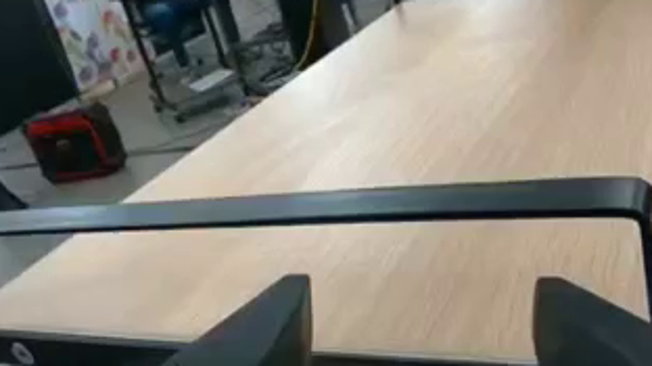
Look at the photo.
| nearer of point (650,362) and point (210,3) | point (650,362) |
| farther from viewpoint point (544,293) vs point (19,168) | point (19,168) |
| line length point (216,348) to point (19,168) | 422cm |
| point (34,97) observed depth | 418cm |
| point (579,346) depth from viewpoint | 9cm |
